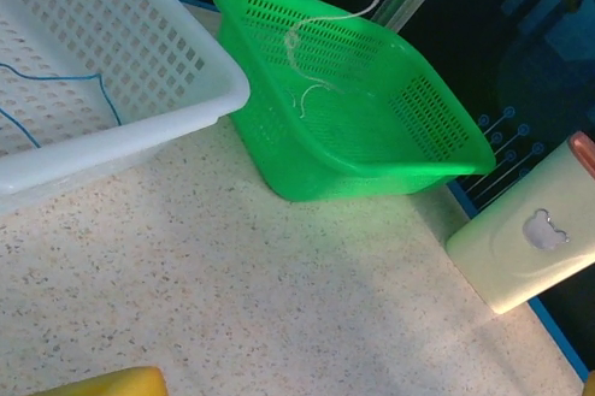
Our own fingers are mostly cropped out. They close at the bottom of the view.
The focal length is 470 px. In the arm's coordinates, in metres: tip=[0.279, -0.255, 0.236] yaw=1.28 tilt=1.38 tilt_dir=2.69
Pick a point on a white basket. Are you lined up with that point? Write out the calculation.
White basket: at (72, 6)
Going straight down, the gripper lands: below the image
Offset right in the image ≈ -0.174 m
Offset up in the image ≈ 0.343 m
Image right, in the arm's axes = (cos(yaw), sin(yaw)) = (cos(1.28), sin(1.28)) = (0.287, 0.958)
Image up, in the arm's axes = (-sin(yaw), cos(yaw)) = (-0.958, 0.287)
Move = offset right × image right + offset up × image up = -0.174 × (0.287, 0.958) + 0.343 × (-0.958, 0.287) = (-0.379, -0.068) m
Target = tip + move = (0.279, -0.255) + (-0.379, -0.068) = (-0.100, -0.323) m
Length of the move = √((-0.379)² + (-0.068)²) = 0.385 m
Lined up (within 0.02 m)? 0.385 ≥ 0.02, so no
